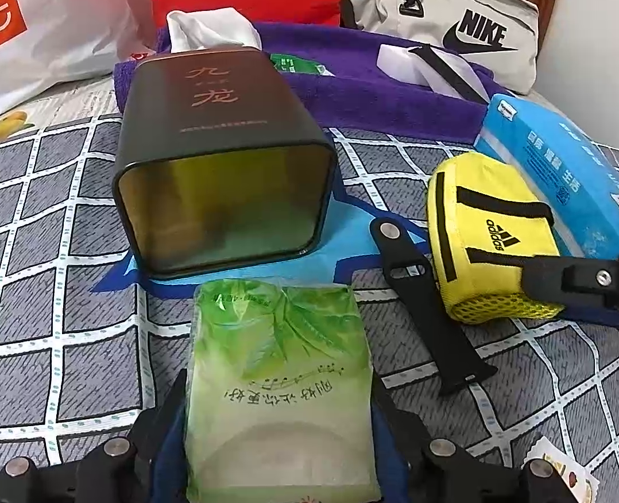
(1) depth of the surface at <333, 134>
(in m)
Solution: About 0.235 m.
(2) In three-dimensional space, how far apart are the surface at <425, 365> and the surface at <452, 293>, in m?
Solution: About 0.031 m.
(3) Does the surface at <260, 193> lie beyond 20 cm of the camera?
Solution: No.
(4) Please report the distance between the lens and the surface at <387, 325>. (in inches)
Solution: About 5.6 in.
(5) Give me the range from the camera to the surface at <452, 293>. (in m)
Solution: About 0.137 m.
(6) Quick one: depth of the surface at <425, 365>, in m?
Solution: About 0.131 m.
